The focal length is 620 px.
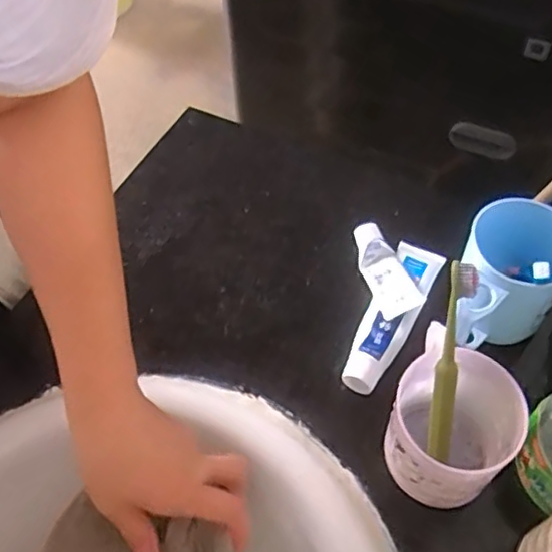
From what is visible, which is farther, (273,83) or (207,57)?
(207,57)

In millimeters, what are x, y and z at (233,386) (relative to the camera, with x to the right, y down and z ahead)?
(-36, 93, 543)

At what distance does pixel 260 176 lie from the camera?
2.191 ft

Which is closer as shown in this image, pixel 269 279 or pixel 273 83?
pixel 269 279

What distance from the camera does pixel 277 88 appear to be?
0.887 metres

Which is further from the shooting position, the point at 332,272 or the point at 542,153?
the point at 542,153

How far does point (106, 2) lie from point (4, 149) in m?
0.114

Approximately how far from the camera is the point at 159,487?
0.419 meters

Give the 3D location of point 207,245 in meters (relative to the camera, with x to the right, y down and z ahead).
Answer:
(-0.069, -0.032, 0.625)

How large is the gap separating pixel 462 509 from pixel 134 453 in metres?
0.249

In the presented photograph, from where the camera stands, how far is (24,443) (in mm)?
527

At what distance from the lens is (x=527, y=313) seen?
0.507m

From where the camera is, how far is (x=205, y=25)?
1.957 meters

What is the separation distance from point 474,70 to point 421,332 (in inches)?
17.86

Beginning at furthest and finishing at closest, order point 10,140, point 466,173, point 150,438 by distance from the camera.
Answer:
point 466,173, point 150,438, point 10,140

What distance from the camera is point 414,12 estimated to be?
0.746 m

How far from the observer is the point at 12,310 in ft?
2.034

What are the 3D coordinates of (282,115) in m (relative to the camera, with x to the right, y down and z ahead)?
(0.009, -0.243, 0.914)

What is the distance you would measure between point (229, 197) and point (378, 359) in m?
0.244

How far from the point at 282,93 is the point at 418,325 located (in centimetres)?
49.9

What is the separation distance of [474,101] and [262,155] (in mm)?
353

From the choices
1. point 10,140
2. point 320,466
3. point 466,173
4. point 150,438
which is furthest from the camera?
point 466,173

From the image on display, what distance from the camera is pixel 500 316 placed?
20.10 inches
